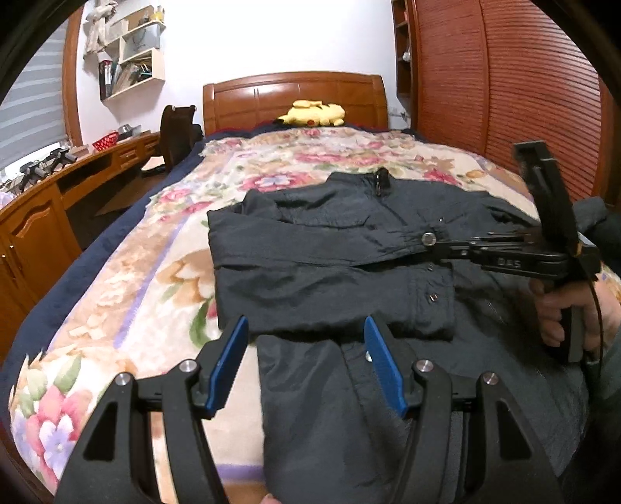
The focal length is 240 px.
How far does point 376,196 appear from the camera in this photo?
50.4cm

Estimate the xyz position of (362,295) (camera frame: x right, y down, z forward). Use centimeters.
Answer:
(5.3, 3.7, 22.5)

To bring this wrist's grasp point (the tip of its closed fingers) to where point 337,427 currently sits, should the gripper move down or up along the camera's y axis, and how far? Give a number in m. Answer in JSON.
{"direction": "down", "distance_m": 0.083}

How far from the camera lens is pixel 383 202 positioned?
1.590ft

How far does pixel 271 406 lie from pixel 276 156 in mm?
994

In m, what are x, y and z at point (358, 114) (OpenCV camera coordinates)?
(0.403, -1.146, 1.635)

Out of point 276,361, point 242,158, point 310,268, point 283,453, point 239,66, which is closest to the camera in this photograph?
point 283,453

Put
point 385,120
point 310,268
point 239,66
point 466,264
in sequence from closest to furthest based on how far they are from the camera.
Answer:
point 310,268, point 466,264, point 239,66, point 385,120

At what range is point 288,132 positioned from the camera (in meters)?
1.38

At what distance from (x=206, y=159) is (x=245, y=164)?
1.191 feet

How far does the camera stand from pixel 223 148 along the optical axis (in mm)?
1256

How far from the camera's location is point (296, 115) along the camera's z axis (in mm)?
1419

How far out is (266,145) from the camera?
3.982ft

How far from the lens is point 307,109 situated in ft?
4.71

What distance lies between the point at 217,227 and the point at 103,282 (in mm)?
257

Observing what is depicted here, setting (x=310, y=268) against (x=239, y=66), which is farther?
(x=239, y=66)

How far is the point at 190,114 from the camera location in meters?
1.15

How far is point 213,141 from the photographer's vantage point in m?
1.36

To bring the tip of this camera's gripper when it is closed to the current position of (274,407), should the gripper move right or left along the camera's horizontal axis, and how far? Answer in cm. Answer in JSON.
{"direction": "left", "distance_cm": 2.4}

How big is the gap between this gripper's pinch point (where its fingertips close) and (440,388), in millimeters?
83

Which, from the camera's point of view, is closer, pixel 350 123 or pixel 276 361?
pixel 276 361

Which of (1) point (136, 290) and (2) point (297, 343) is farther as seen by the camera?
(1) point (136, 290)

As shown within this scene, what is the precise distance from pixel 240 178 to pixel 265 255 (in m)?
0.55

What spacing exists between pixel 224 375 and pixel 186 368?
14 millimetres

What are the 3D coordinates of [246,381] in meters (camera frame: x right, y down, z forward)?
(-0.055, 0.110, 0.187)

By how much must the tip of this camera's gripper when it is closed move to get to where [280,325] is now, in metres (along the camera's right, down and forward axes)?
(-0.025, 0.030, 0.088)

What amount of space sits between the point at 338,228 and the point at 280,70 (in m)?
1.79
